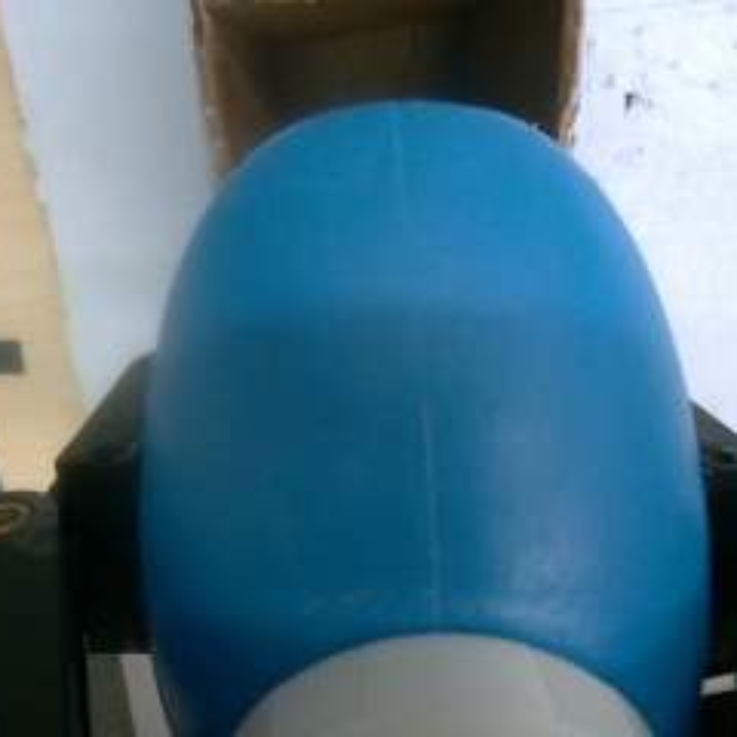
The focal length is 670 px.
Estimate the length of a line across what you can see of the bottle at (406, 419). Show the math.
Physical span ~ 6.1 cm
Edge pixels: (145, 419), (692, 419)
Span in pixels = 692 - 145 = 547 px
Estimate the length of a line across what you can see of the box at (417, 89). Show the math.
Physical span ~ 9.9 cm
Edge pixels: (204, 89), (572, 89)
Span in pixels = 572 - 204 = 368 px
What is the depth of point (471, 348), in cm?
6.6
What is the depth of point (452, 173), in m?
0.076
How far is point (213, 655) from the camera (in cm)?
6.4
